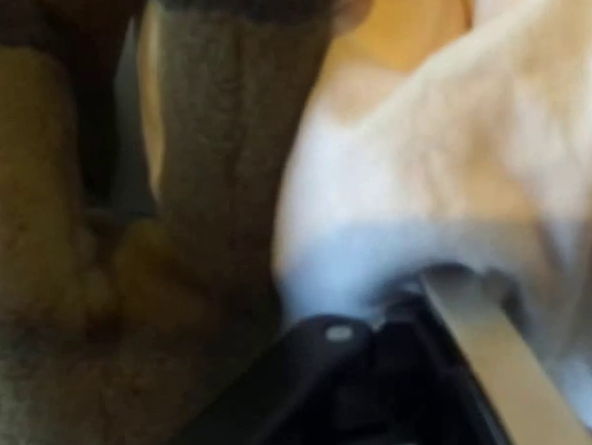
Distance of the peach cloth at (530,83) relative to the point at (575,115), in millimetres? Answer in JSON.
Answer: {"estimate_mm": 9}
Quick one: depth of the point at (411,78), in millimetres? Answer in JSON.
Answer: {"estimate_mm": 117}
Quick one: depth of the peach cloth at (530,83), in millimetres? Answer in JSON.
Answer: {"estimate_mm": 112}
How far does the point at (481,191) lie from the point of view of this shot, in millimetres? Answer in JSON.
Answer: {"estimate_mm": 113}
